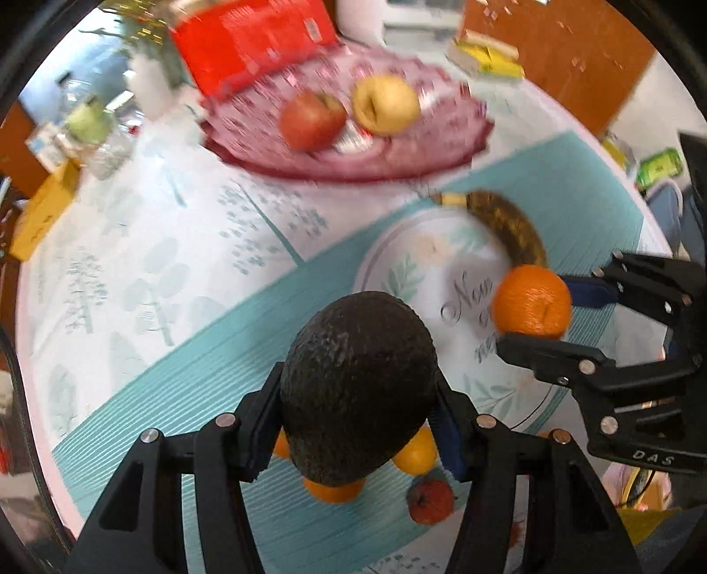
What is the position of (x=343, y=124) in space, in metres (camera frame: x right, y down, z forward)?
(-0.009, -0.163, 0.237)

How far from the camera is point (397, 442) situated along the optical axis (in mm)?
83

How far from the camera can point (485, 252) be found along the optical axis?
23.1 centimetres

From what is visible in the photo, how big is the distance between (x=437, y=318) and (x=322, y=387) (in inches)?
5.90

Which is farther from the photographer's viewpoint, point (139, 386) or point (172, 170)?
point (172, 170)

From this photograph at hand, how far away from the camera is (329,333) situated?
86 mm

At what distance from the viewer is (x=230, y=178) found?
0.250 metres

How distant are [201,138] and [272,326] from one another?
27.5cm

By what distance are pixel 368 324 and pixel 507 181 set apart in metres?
0.290

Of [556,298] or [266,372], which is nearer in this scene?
[556,298]

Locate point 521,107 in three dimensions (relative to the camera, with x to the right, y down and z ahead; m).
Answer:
(0.311, -0.339, 0.351)

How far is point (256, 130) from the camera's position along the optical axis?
0.231 metres

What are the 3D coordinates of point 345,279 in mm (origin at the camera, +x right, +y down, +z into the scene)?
(-6, -6, 215)

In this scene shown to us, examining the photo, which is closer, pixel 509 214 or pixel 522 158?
pixel 509 214

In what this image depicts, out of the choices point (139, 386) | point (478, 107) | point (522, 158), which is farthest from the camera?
point (522, 158)

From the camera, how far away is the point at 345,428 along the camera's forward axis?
0.075 metres

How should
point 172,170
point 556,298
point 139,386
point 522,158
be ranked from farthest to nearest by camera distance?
point 522,158 > point 172,170 > point 139,386 > point 556,298

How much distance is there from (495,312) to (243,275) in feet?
0.614

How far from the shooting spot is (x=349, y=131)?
10.82 inches

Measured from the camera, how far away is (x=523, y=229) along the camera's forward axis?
20.9 centimetres

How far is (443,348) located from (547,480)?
0.153 metres

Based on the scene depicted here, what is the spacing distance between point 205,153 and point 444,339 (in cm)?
32.9

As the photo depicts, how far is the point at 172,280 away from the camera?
208mm
